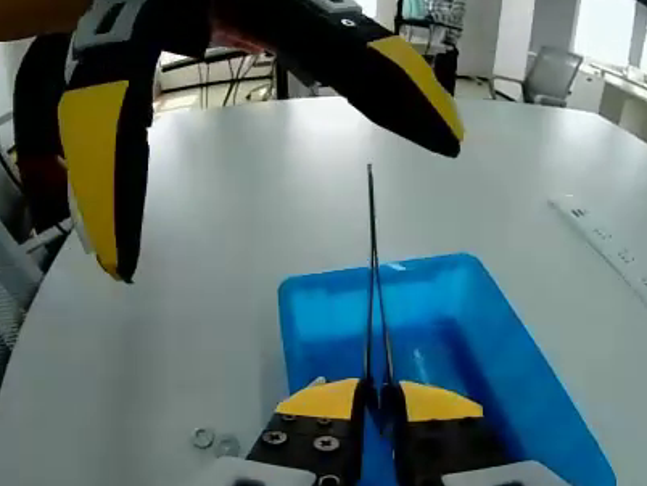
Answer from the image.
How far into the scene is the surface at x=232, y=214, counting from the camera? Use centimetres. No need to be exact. Around 34 centimeters
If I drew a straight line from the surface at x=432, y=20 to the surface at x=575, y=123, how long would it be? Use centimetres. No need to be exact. Around 125 centimeters
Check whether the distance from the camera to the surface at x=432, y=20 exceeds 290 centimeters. Nope
